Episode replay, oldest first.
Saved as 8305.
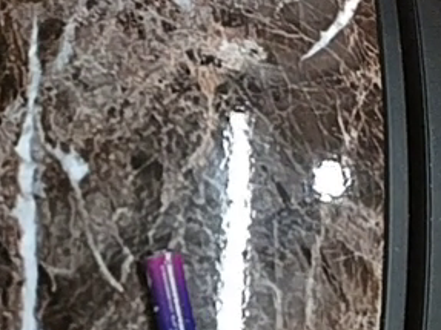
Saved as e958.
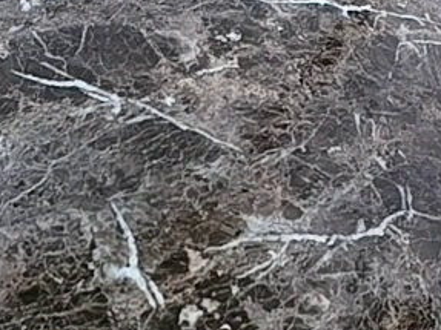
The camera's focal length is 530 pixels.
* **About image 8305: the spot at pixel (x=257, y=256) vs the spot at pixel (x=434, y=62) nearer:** The spot at pixel (x=257, y=256)
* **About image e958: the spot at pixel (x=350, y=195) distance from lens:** 40 cm
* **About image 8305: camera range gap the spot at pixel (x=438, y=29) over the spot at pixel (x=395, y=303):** 3 cm
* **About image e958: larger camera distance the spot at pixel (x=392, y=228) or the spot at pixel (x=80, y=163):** The spot at pixel (x=392, y=228)
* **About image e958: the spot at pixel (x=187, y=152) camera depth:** 36 cm
